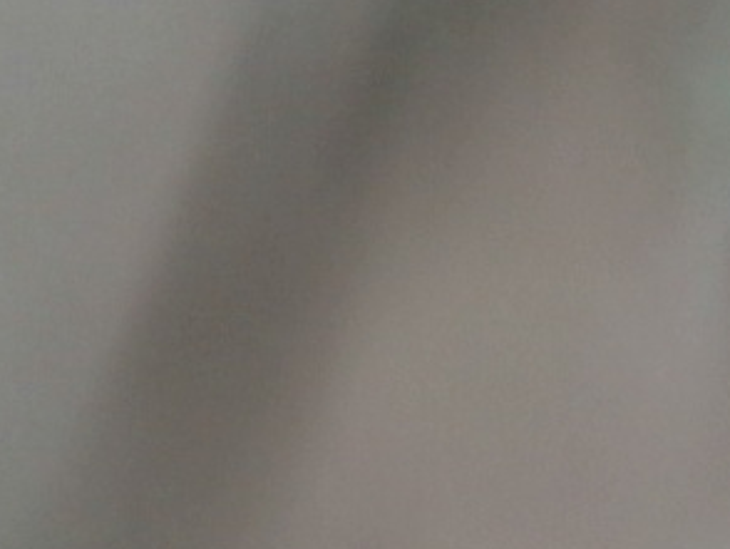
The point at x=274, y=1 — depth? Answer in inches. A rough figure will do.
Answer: 21
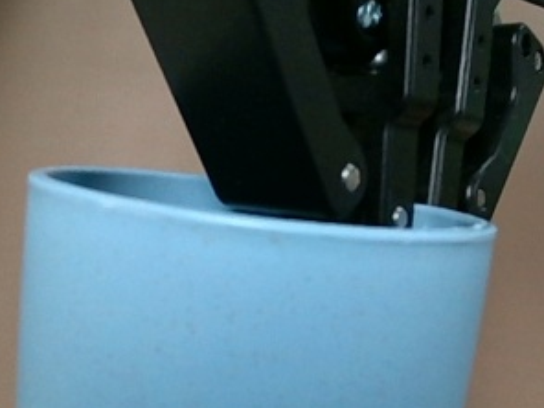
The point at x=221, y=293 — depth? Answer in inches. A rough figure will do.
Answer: 3
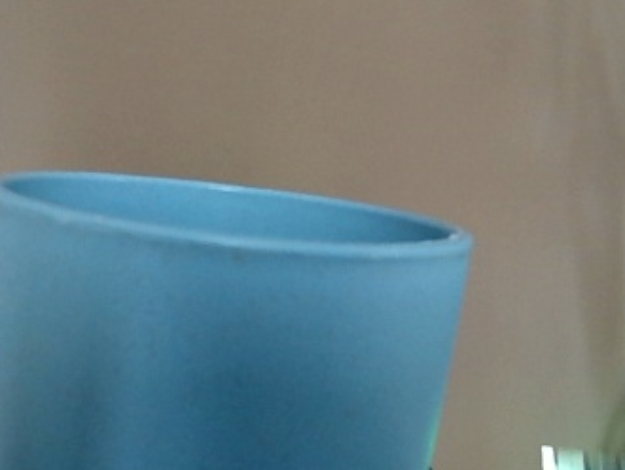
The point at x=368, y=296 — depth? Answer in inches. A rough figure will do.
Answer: 4
